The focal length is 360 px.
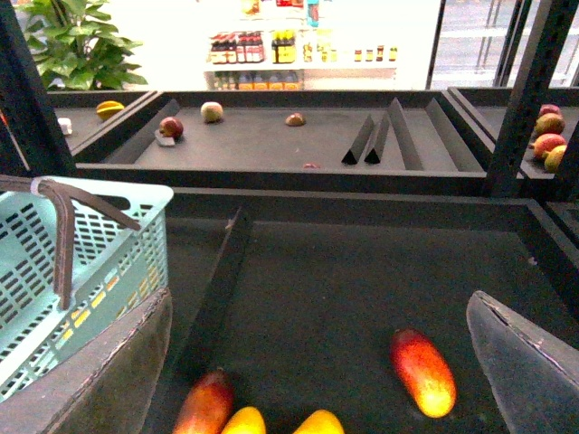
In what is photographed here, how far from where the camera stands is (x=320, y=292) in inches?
26.58

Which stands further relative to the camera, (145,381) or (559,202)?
(559,202)

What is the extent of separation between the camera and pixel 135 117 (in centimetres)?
133.9

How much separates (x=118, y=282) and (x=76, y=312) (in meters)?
0.084

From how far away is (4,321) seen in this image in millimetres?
576

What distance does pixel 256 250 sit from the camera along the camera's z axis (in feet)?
2.563

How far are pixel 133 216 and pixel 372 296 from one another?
1.421 feet

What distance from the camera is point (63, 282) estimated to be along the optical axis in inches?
13.82

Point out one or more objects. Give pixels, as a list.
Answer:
- green plant (63, 35)

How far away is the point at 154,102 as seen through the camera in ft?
4.874

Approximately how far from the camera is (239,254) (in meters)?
0.749

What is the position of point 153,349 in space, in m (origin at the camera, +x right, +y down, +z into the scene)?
(-0.033, 0.031, 0.087)

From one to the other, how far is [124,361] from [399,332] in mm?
539

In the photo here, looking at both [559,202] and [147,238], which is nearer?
[147,238]

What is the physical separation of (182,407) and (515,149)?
769mm

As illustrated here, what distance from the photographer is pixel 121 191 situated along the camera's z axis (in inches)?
21.77

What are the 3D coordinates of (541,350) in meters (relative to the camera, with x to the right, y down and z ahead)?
(0.053, 0.027, 0.075)

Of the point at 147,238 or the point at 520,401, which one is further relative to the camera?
the point at 147,238
